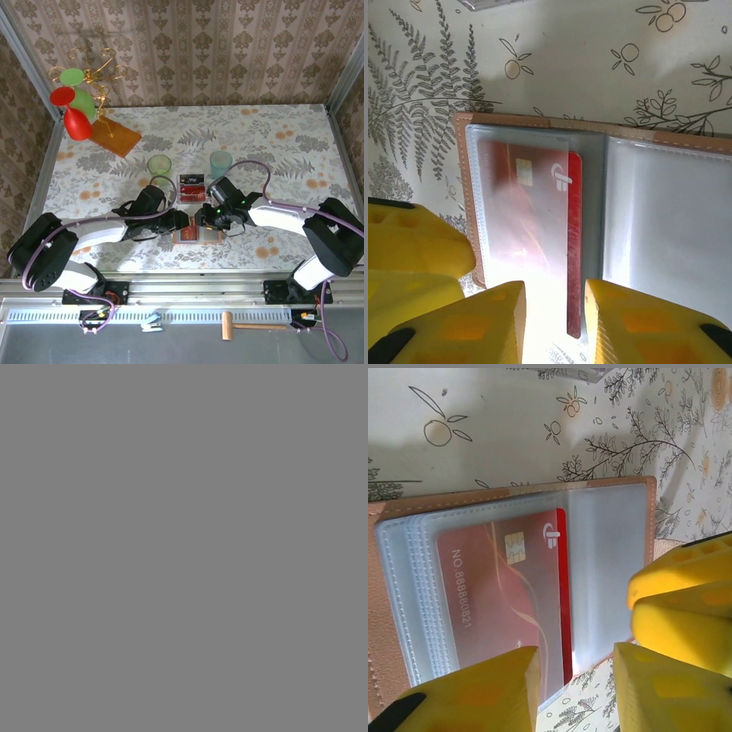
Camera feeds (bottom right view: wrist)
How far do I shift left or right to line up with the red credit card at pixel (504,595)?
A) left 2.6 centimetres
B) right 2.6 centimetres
A
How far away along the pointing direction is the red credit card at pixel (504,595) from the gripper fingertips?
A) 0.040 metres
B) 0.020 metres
B
